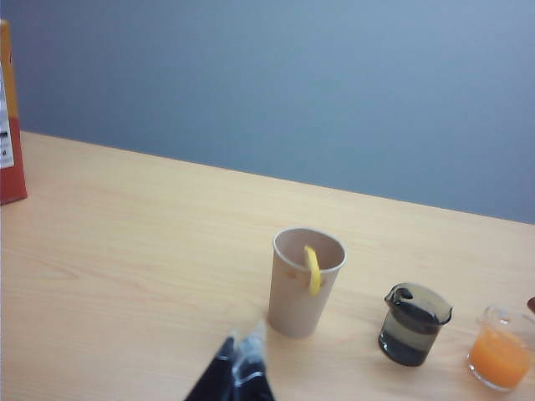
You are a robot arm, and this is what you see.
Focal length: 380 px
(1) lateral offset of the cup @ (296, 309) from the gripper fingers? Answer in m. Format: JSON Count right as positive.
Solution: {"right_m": 0.028}
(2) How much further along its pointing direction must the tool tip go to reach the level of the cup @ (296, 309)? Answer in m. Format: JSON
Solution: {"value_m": 0.205}
